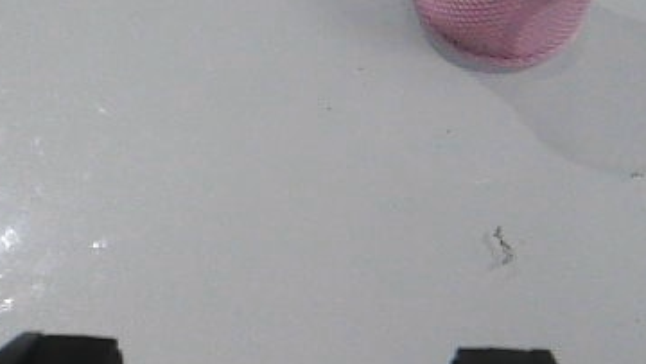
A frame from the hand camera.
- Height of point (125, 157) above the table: 0.0 in
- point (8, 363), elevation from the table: 8.6 in
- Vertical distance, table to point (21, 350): 8.5 in
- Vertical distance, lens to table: 12.6 in
